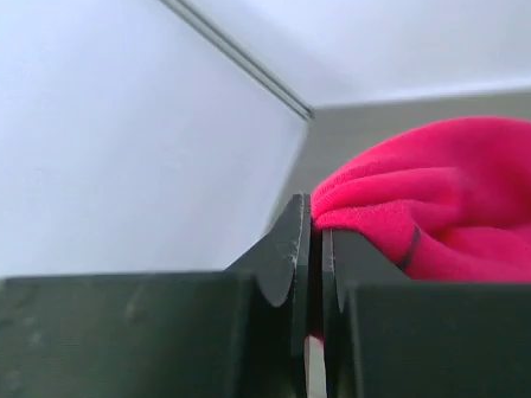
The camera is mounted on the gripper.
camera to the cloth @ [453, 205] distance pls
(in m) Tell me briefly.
That's 0.141 metres.
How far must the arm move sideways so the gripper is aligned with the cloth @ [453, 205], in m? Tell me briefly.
Looks like 0.041 metres to the right.
